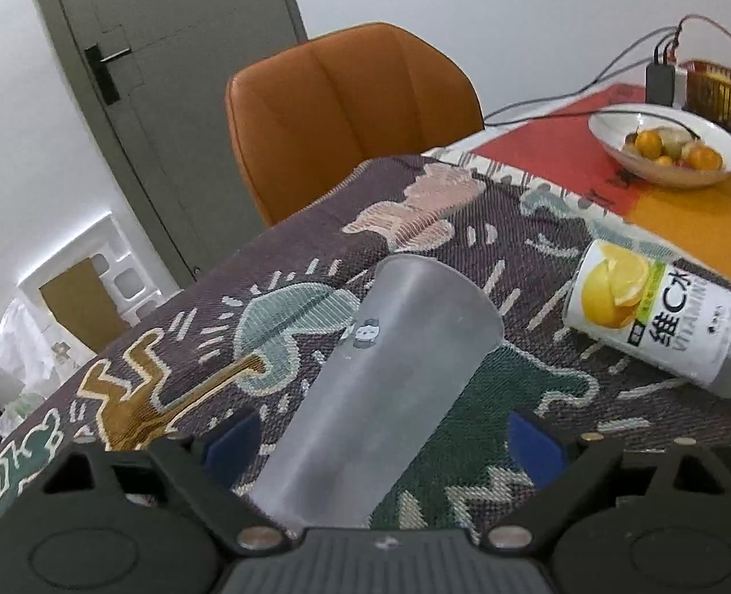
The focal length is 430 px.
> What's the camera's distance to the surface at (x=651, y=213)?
34.5 cm
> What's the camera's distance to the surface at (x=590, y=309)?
22.1 cm
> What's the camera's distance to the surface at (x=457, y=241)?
35.6 cm
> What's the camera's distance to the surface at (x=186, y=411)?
29.2 cm
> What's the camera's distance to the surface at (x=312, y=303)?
34.1 cm
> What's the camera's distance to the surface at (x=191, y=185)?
145.8 cm
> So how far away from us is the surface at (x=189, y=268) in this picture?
158.8 cm
